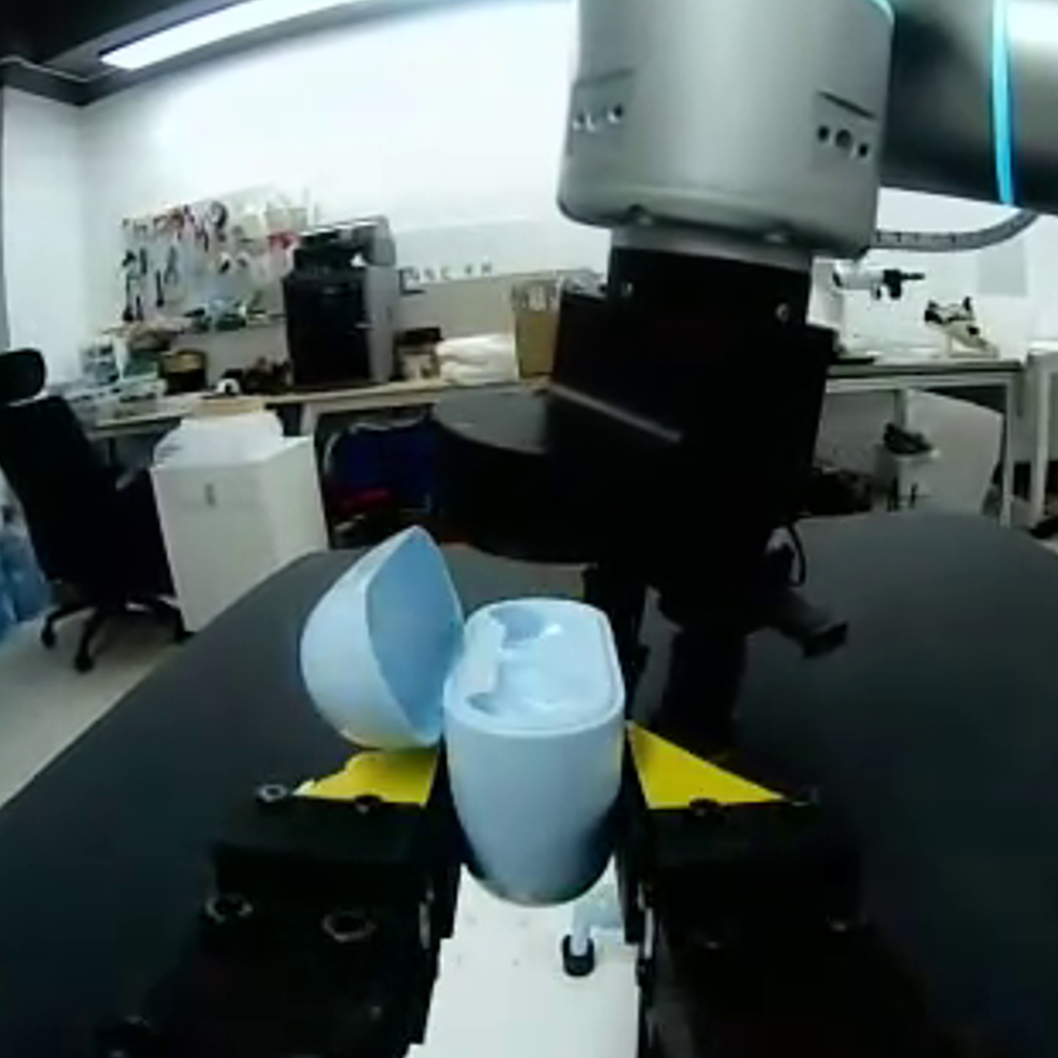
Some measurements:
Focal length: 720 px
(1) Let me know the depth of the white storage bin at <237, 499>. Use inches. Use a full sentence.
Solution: The camera depth at the white storage bin at <237, 499> is 81.2 inches.
